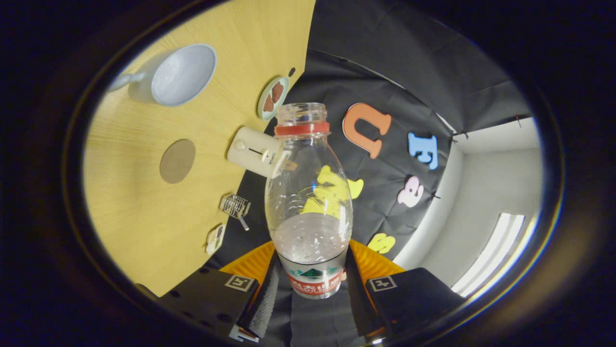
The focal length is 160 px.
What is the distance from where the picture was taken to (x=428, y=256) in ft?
4.292

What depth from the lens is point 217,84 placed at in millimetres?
227

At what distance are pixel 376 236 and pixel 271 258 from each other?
3.709 feet

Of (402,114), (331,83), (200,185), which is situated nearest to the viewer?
(200,185)

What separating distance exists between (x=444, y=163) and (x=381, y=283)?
61.01 inches

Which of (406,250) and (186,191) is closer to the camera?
(186,191)

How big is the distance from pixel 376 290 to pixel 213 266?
48.94 inches

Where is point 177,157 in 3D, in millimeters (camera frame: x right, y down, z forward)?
(-265, -49, 224)

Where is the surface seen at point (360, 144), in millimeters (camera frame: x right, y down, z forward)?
(280, -232, 871)

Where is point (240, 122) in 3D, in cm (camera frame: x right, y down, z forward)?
(-22.4, -20.6, 42.8)

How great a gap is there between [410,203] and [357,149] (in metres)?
0.671

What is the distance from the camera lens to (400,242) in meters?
1.100

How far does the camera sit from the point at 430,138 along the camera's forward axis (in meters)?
0.974

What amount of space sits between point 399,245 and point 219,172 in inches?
55.54

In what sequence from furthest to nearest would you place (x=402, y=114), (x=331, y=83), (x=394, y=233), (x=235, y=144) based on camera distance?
(x=394, y=233)
(x=402, y=114)
(x=331, y=83)
(x=235, y=144)

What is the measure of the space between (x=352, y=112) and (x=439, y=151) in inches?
35.77

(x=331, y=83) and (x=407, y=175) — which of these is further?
(x=407, y=175)

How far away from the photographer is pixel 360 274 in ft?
0.264

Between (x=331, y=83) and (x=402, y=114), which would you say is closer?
(x=331, y=83)

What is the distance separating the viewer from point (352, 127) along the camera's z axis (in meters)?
0.839

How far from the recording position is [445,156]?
104.5 centimetres

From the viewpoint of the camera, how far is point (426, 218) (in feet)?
3.812

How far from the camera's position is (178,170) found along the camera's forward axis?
0.779 feet
